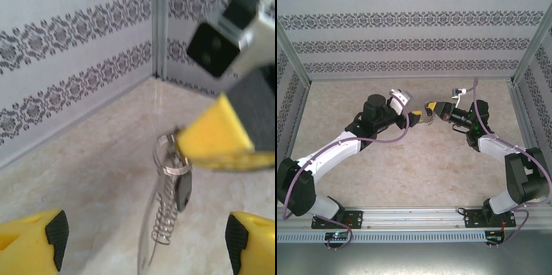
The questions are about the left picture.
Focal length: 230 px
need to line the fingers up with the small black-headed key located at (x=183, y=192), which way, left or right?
Right.
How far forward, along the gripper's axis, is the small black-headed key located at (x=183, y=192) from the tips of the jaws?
5.8 centimetres.
